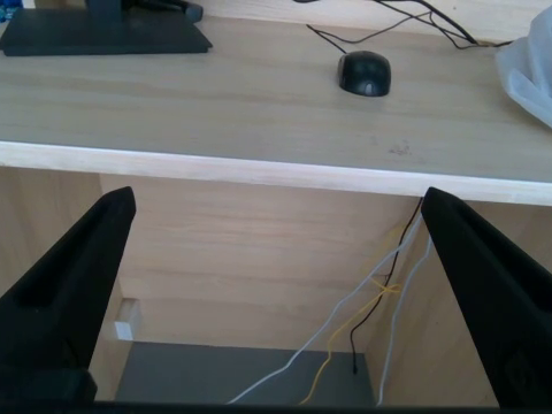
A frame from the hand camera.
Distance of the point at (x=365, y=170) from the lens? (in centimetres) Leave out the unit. 25
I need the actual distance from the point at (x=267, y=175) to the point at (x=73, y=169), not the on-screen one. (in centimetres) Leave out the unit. 13
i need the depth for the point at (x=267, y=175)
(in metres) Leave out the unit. 0.24
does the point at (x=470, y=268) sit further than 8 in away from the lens Nope
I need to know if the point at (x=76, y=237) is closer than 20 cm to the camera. Yep
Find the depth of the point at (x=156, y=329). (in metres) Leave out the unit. 1.11
